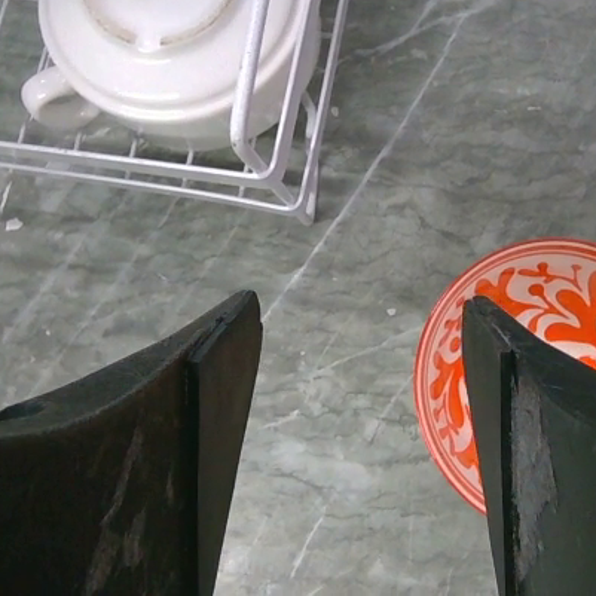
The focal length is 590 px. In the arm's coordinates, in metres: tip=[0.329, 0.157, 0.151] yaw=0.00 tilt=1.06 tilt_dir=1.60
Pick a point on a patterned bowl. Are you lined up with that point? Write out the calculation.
Patterned bowl: pixel (581, 295)
Going straight down, the gripper lands at: (390, 319)
Error right in the image ~ 0.086 m
Error up in the image ~ 0.010 m
Image right, in the arm's axes = (cos(yaw), sin(yaw)) = (cos(0.00), sin(0.00)) = (1.000, 0.000)
Image up, in the arm's axes = (-sin(yaw), cos(yaw)) = (0.000, 1.000)
Move = error right * image right + error up * image up = 0.086 * (1.000, 0.000) + 0.010 * (0.000, 1.000) = (0.086, 0.010) m
Target = tip + move = (0.329, 0.157) + (0.086, 0.010) = (0.415, 0.167) m
Length of the move = sqrt(0.086**2 + 0.010**2) = 0.087 m
Lined up (within 0.02 m)? 0.087 >= 0.02, so no
